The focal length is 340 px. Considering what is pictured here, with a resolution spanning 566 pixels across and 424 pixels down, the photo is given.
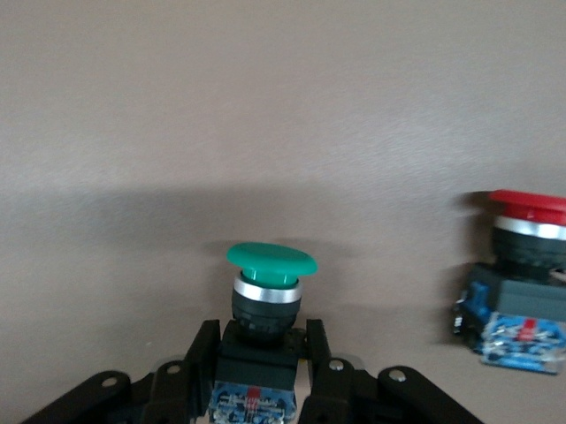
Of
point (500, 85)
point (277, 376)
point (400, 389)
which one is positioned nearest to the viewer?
point (400, 389)

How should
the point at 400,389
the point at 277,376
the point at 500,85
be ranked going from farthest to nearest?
the point at 500,85, the point at 277,376, the point at 400,389

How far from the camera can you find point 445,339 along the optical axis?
176 mm

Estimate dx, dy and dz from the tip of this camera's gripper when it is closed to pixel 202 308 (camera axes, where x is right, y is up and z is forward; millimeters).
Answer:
(-32, 10, 14)

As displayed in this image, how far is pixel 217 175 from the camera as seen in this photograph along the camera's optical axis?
172 mm

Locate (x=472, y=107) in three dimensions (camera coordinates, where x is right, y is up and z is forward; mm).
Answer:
(92, 52, 167)

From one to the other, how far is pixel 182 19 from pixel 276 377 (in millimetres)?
169

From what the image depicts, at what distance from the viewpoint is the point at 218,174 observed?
0.565 feet

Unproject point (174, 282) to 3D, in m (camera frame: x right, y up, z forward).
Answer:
(-0.057, -0.036, 0.177)

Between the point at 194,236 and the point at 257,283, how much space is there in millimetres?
58

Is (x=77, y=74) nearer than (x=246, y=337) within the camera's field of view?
No

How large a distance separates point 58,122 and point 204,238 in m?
0.094

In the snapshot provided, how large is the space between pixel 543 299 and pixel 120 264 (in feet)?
0.650

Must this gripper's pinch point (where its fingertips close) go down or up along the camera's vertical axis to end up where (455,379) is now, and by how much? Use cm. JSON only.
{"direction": "down", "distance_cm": 2.8}

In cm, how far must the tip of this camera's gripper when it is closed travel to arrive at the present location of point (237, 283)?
4.3

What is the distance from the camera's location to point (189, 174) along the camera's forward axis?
17.2 cm

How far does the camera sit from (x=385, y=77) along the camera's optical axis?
167 mm

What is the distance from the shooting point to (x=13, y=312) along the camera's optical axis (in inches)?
7.04

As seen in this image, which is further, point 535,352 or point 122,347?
point 122,347

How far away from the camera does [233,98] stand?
16.9 centimetres

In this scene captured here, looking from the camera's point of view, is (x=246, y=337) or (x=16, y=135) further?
(x=16, y=135)

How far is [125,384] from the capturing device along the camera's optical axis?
0.107m

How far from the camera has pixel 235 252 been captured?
0.453ft

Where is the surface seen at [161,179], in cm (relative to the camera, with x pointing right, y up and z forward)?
(-6.3, 1.7, 17.3)

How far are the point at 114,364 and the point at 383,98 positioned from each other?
196 millimetres

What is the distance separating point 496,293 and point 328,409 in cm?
10.2

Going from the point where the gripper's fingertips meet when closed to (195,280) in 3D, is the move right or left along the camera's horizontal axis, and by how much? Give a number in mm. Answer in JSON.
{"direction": "left", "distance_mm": 35}
